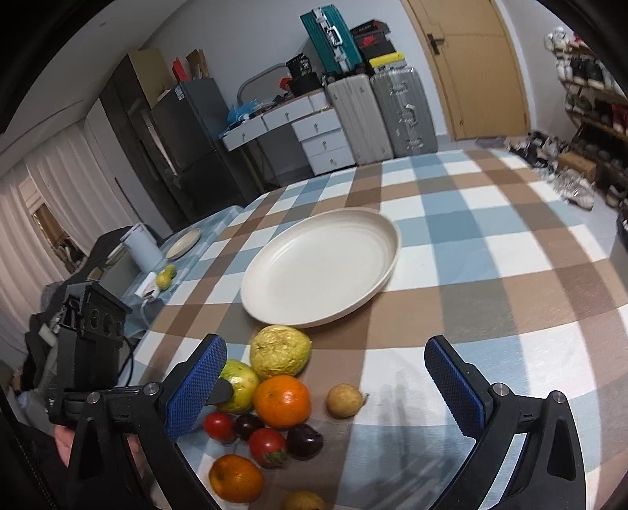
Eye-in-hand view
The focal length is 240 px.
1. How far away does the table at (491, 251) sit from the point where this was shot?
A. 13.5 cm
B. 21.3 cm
B.
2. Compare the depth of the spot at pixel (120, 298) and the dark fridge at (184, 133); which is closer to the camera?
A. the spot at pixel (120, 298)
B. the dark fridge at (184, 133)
A.
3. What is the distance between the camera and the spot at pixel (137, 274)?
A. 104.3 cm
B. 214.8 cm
A.
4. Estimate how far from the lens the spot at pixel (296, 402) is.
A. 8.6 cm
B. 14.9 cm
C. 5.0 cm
B.
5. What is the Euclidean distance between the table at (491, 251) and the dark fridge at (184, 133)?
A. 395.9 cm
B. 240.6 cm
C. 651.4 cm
B.
